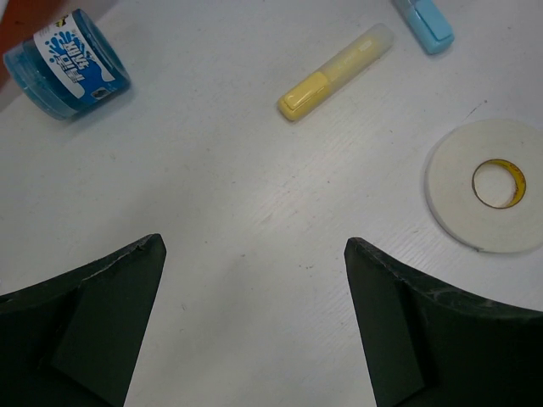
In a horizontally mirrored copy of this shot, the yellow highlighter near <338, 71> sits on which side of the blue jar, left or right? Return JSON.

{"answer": "left"}

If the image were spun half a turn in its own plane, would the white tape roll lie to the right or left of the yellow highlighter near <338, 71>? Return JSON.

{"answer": "left"}

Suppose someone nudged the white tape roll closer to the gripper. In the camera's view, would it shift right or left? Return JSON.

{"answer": "left"}

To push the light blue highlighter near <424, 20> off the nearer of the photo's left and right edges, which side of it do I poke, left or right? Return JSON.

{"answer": "left"}

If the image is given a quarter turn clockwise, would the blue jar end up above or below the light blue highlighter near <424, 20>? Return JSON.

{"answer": "above"}

